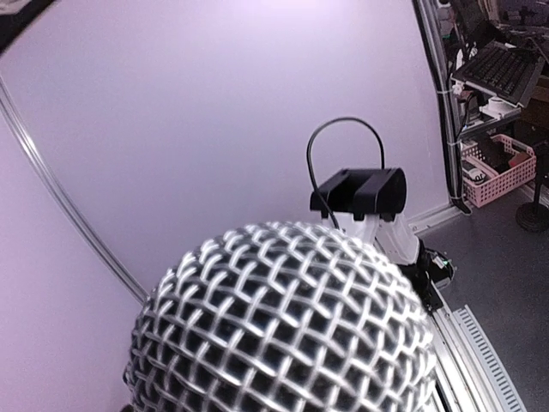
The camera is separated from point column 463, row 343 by 485 mm.
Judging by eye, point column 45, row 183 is 661 mm from the camera.
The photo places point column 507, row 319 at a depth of 470 mm.
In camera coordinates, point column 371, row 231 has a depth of 344 mm.
